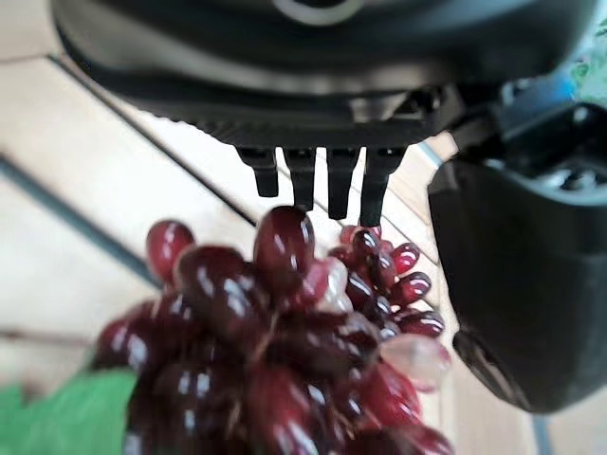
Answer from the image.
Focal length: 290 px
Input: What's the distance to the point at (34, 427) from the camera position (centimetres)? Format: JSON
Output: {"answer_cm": 7.6}
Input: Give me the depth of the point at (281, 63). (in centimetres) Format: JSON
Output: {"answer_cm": 4.7}
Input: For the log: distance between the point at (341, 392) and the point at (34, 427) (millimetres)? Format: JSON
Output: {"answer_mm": 85}
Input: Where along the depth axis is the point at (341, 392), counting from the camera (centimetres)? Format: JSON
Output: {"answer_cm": 8.5}
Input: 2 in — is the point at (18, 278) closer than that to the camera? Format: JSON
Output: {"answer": false}
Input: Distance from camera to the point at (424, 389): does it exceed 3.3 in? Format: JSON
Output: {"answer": true}
